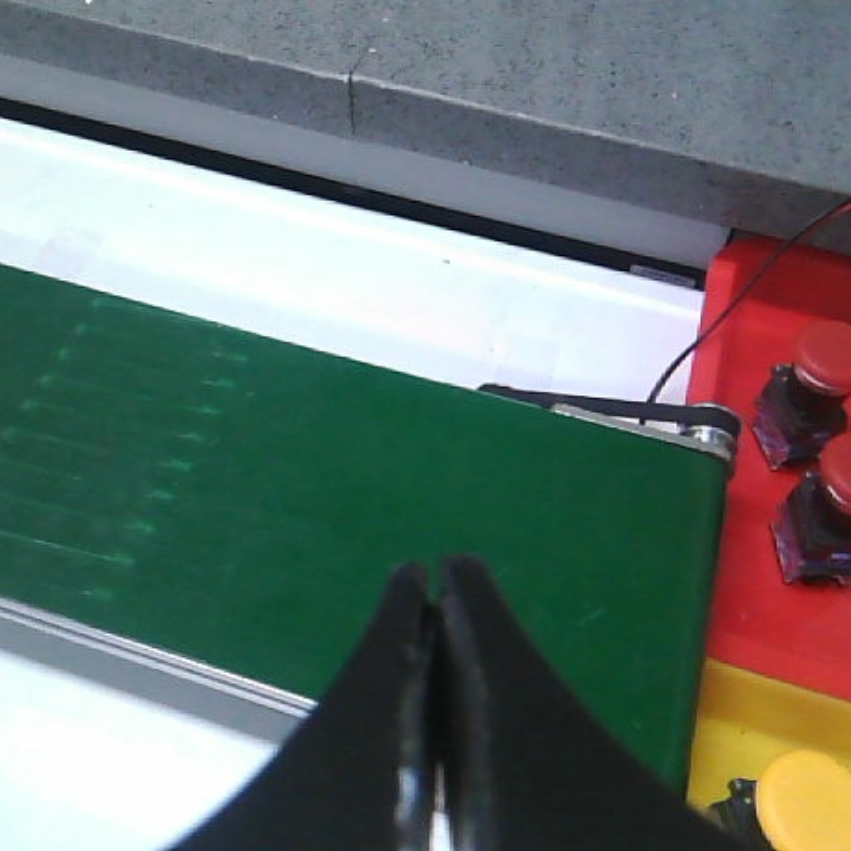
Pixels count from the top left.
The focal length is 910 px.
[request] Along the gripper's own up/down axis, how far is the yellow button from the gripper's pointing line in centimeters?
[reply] Down 15.7 centimeters.
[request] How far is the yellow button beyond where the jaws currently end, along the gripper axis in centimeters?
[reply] Roughly 13.0 centimeters.
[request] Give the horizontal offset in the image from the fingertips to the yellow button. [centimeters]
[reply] Right 11.8 centimeters.
